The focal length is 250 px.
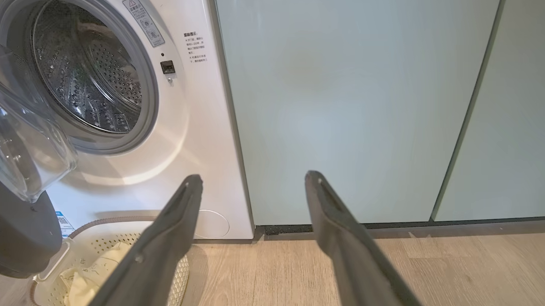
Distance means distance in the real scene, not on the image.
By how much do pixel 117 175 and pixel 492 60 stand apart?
30.05 inches

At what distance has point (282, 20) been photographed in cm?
37.4

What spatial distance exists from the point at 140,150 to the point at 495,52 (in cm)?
67.2

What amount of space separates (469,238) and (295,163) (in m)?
0.508

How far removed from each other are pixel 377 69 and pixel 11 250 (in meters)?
0.545

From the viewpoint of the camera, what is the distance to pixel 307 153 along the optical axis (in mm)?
507

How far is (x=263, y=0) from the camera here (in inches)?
14.14

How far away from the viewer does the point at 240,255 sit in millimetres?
656

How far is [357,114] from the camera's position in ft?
1.509

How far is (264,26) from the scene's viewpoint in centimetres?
37.9

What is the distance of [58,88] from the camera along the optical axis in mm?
536

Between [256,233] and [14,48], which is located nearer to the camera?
[14,48]

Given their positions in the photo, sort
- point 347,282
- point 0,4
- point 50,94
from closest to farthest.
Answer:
point 347,282 → point 0,4 → point 50,94

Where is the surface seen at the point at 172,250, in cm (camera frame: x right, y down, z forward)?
(-3.0, 3.0, 7.5)

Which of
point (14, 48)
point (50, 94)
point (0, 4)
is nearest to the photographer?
point (0, 4)

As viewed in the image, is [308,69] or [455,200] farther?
[455,200]

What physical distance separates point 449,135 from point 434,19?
0.215 m

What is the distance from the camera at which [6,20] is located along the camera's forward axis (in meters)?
0.384

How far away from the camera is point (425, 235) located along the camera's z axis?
2.221 feet

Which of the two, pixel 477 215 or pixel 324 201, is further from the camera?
pixel 477 215

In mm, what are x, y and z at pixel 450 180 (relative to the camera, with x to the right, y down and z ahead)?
(368, 57, 541)

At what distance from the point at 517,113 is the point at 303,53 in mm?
398

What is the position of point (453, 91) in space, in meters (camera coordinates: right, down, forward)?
(0.305, -0.104, 0.436)
